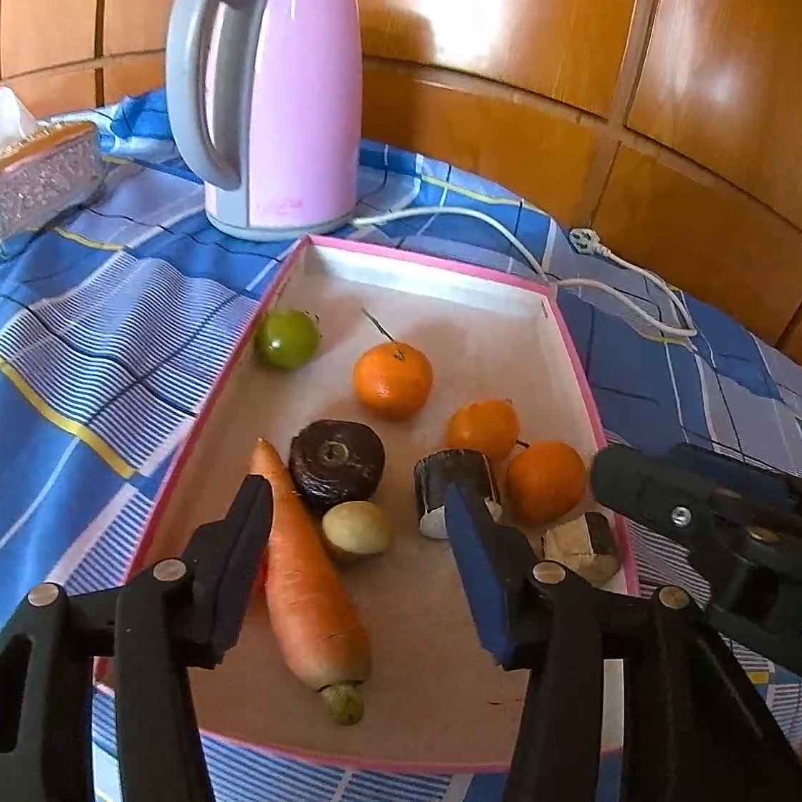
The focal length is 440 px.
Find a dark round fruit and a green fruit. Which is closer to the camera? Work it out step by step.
Dark round fruit: pixel (336, 462), depth ≈ 17.5 cm
Green fruit: pixel (287, 340), depth ≈ 22.6 cm
Comparison: 17.5 < 22.6
Answer: dark round fruit
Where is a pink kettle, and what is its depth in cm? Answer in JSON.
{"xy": [282, 93], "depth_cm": 27.4}
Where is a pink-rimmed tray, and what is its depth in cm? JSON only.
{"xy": [433, 267], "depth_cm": 30.5}
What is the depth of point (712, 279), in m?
0.43
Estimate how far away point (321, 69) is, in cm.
27.5
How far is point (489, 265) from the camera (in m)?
0.35
